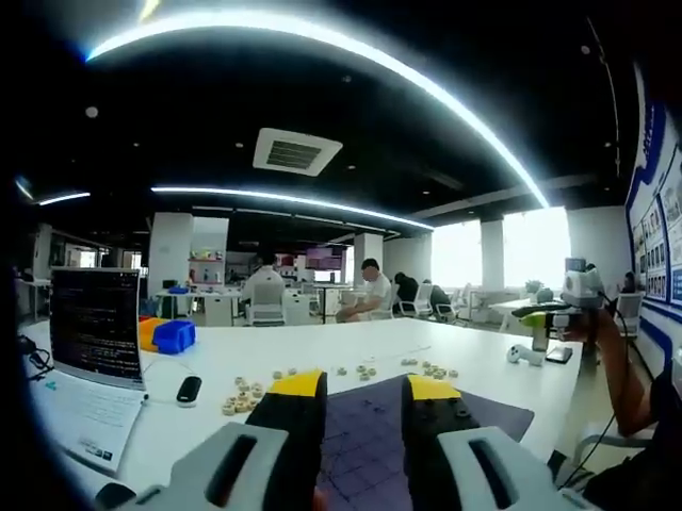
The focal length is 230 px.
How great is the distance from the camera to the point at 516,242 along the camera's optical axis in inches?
158.00

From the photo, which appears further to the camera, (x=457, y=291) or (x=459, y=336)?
(x=457, y=291)

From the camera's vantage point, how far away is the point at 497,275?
14.397ft

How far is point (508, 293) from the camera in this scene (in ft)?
13.470

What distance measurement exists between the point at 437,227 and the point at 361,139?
4123 mm

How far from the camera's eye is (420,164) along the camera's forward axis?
2.888m

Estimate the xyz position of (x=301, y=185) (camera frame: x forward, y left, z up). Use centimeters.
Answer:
(358.2, 96.7, 152.4)

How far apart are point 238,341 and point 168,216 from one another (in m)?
4.956

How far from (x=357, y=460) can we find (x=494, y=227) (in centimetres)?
544.9

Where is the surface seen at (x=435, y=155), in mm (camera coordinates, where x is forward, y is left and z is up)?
(2638, -1067, 1616)

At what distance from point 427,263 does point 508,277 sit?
2233 mm

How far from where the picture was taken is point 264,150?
84.31 inches

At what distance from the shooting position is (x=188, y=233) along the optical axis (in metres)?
3.865

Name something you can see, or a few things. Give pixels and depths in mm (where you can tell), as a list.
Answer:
- laptop (95,326)
- big white table (352,346): 832 mm
- black mouse (189,390): 324 mm

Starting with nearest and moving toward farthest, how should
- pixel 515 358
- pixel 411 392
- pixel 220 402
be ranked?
1. pixel 411 392
2. pixel 220 402
3. pixel 515 358

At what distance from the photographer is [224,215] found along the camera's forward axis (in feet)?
15.295

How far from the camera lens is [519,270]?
155.34 inches

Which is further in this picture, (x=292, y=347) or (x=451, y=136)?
(x=451, y=136)
